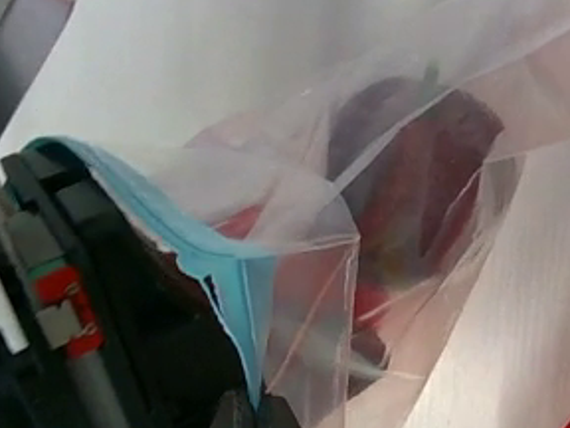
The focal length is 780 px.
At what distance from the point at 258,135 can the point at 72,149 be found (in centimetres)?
13.7

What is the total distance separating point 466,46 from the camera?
0.277 metres

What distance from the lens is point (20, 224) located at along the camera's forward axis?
15.8cm

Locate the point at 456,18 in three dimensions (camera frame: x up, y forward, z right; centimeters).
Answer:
(6.6, 27.7, 5.9)

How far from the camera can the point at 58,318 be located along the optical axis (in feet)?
0.484

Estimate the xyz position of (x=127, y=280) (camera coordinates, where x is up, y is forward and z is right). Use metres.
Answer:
(-0.014, 0.166, -0.034)

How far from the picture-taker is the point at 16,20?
133mm

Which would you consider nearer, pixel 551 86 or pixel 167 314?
pixel 167 314

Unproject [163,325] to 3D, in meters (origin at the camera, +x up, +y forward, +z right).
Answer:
(-0.026, 0.178, -0.028)

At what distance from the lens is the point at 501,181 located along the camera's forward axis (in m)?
0.278

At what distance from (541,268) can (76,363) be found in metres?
0.181

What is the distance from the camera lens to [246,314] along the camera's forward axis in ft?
0.449

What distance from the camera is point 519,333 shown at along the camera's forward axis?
28.4cm

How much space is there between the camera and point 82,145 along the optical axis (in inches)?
7.35

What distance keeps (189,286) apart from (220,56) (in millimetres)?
167

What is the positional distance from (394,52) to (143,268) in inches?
6.16

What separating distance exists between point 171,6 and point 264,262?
8.64 inches

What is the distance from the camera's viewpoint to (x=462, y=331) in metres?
0.294

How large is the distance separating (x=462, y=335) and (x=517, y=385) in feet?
0.090
